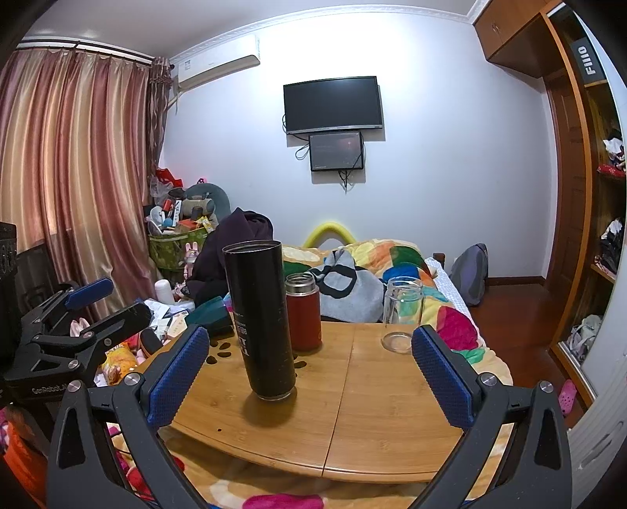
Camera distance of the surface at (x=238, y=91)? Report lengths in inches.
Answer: It's 66.5 inches away.
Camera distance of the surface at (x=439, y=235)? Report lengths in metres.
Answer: Roughly 1.737 metres.
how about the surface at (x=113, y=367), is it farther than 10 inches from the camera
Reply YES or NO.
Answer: YES.
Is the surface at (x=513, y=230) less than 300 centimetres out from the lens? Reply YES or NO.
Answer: YES.
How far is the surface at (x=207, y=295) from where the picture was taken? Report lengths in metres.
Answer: Around 0.933 metres.
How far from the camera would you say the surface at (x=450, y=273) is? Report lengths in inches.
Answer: The surface at (x=450, y=273) sits about 70.5 inches away.
